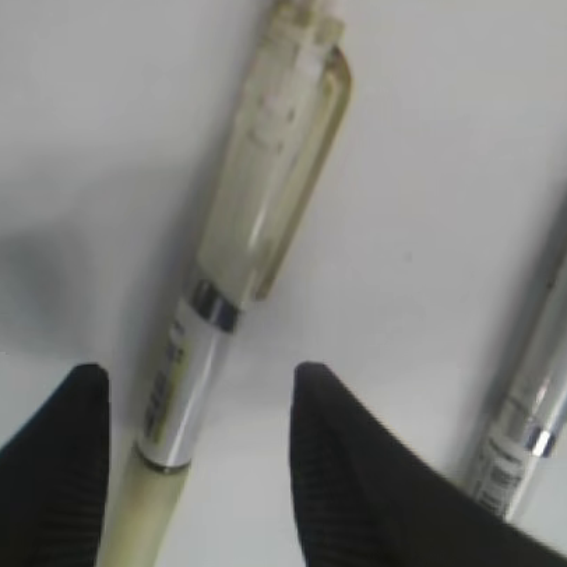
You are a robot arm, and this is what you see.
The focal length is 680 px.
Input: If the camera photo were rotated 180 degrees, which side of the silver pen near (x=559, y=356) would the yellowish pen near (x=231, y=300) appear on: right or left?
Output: Right.
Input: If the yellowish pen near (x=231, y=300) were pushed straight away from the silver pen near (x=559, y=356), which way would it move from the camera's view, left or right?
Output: Left.
